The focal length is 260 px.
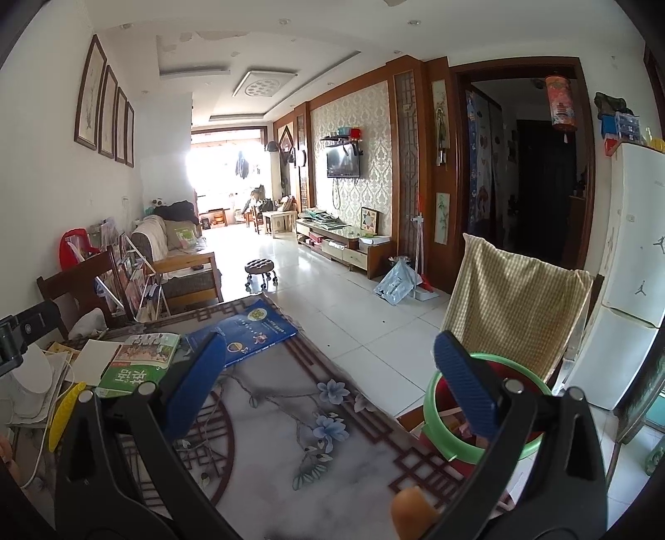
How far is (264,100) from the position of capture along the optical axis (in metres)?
3.557

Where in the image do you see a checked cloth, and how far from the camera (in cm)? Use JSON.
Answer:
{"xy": [515, 307], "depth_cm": 54.0}

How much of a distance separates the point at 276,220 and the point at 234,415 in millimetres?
4674

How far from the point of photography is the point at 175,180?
9.988ft

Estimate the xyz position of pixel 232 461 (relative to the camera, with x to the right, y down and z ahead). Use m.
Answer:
(-0.150, 0.307, 0.280)

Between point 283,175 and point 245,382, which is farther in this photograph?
point 283,175

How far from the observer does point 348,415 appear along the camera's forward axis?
37.8 centimetres

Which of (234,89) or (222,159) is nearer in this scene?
(234,89)

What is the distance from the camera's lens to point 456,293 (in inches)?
26.35

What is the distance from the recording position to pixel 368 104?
2635 mm

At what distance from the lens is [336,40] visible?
1691 mm

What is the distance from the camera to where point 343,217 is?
363.2cm

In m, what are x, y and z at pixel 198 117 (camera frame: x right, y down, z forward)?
(-2.345, -2.534, 3.573)

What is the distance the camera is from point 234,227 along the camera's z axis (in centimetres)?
542.0

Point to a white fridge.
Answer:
(631, 270)

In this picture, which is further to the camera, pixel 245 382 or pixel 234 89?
pixel 234 89

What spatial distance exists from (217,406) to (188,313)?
412 mm

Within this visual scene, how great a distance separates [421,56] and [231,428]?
110.93 inches

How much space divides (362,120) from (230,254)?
2722mm
